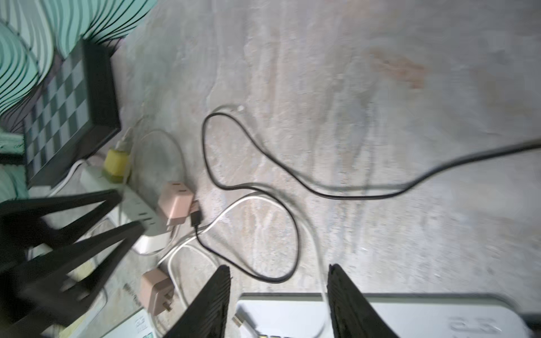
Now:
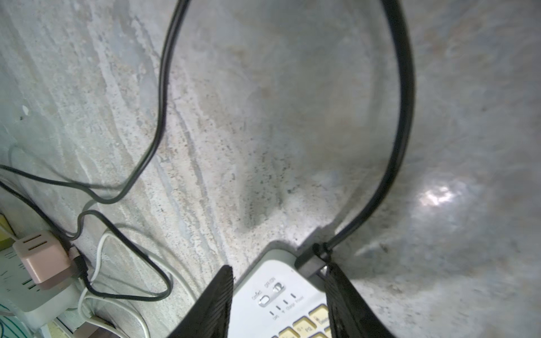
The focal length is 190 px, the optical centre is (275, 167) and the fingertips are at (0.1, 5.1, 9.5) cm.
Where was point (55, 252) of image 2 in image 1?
[189, 201]
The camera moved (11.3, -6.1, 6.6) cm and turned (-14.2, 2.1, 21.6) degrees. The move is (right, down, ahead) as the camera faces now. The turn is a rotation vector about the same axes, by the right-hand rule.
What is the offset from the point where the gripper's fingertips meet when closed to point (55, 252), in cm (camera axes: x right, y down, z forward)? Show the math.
In image 1: (189, 201)
Lens distortion: small
Without the rotation = (189, 201) rotated by (14.2, -2.1, -21.6) degrees = (193, 185)
Disparity in x = 193 - 55 = 138 px
Pixels from centre = 193 - 275 = -82 px
Depth = (focal length * move right - pixels from centre * move ahead) / disparity = (190 * 11.3 - (-82) * 6.6) / 138 = (2147 - (-541.2)) / 138 = 2688.2 / 138 = 19.5 cm
Right of the camera ≈ -22.6 cm
Down from the camera ≈ 8.2 cm
From the fingertips = (right, down, depth) - fingertips = (-22.6, 8.2, 19.5) - (0.1, 5.1, 9.5) = (-22.7, 3.1, 10.0) cm
Between the fingers? no
